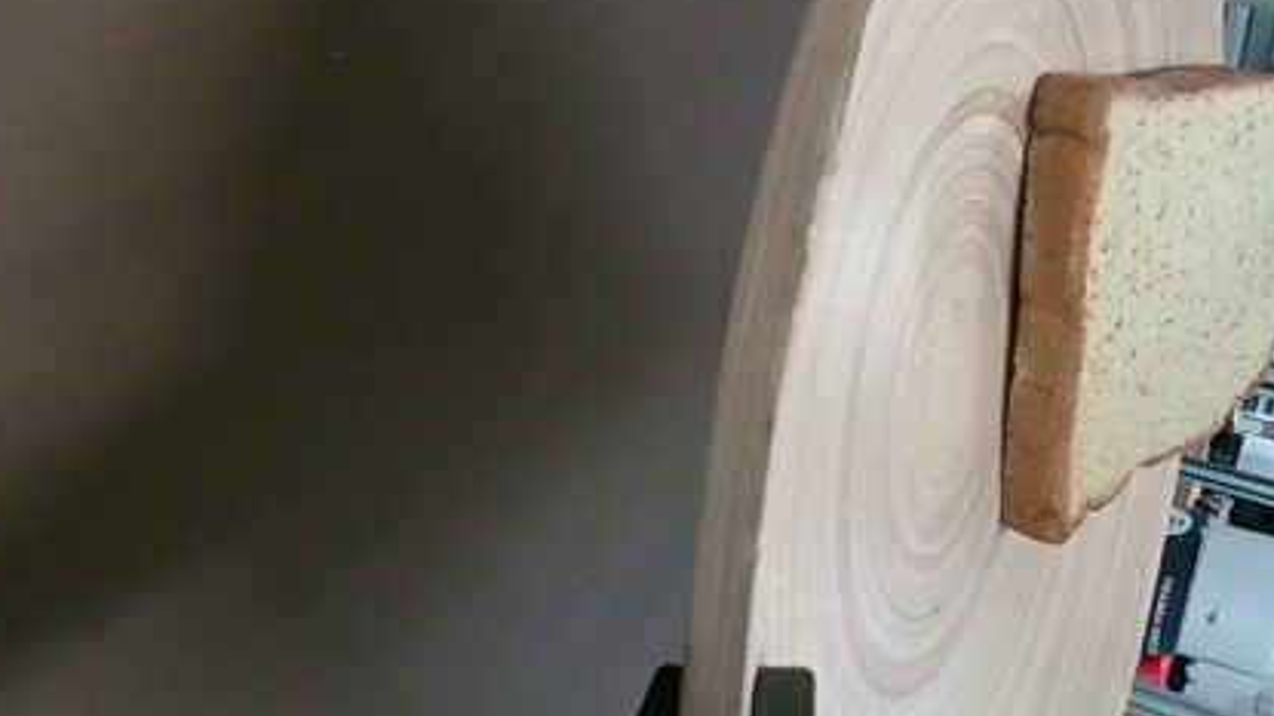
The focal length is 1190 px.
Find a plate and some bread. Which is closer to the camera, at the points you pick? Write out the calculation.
Plate: pixel (916, 336), depth ≈ 22.7 cm
Bread: pixel (1161, 290), depth ≈ 29.3 cm
Compare the depths: 22.7 < 29.3
Answer: plate
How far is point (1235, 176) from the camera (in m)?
0.307
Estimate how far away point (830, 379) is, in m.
0.193
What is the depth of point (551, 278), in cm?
29.2
